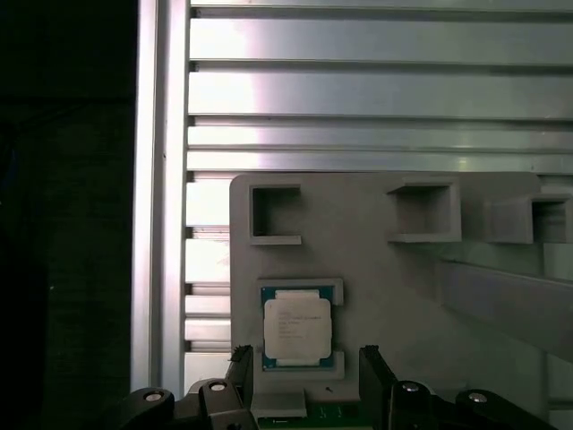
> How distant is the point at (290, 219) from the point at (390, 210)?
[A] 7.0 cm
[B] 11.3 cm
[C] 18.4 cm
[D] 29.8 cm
[A] 7.0 cm
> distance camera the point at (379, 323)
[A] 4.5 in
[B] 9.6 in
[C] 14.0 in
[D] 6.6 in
[B] 9.6 in
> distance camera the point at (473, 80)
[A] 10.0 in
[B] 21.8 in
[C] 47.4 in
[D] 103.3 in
[A] 10.0 in
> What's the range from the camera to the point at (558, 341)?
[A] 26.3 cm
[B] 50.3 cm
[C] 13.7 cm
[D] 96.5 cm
[C] 13.7 cm
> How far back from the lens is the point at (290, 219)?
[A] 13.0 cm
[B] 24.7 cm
[B] 24.7 cm
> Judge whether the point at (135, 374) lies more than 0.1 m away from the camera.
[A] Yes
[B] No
[A] Yes
